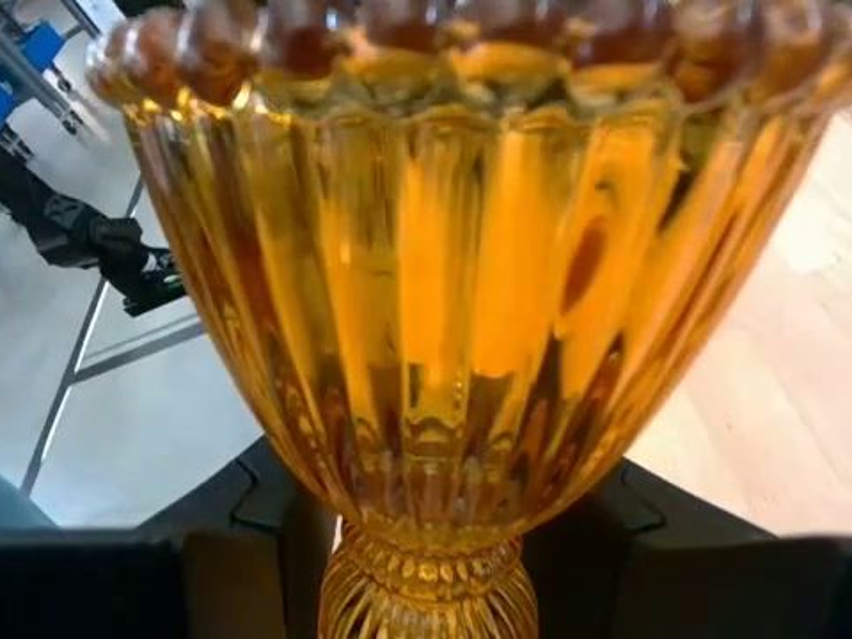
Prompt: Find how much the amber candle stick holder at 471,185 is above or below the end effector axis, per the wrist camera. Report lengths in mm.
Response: Up 49mm

